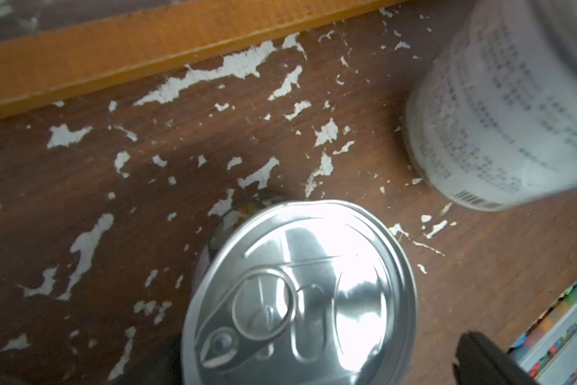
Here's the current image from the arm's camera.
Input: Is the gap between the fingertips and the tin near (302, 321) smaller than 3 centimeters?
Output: yep
